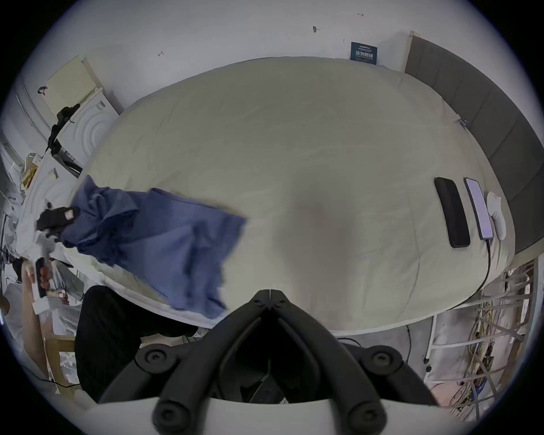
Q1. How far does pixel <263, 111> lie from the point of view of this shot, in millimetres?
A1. 353 millimetres

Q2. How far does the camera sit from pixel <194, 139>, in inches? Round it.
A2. 14 inches

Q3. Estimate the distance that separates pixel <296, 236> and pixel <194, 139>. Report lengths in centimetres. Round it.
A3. 33 centimetres

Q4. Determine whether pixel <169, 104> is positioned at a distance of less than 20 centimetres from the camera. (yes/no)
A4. no

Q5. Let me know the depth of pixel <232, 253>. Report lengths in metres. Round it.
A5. 0.23 metres

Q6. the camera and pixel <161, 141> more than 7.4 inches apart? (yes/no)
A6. yes

